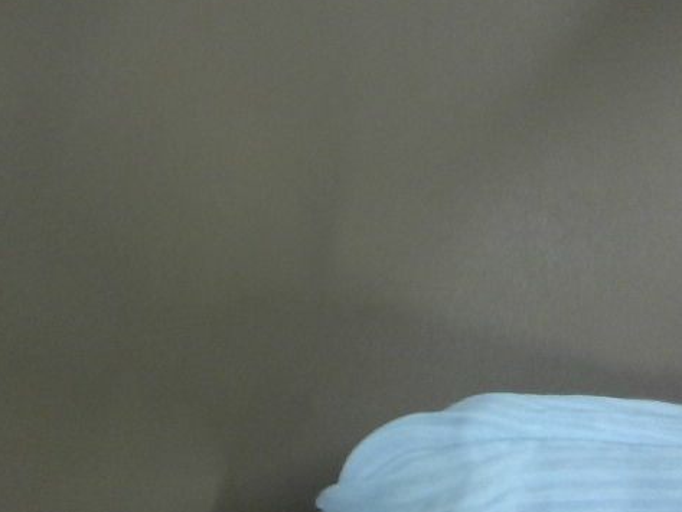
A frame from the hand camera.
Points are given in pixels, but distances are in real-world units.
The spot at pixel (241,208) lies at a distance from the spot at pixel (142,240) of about 1.4 inches.
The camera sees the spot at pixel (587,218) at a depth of 10.3 inches.
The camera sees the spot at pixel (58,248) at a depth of 8.4 inches.
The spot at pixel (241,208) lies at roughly 9.1 inches from the camera.
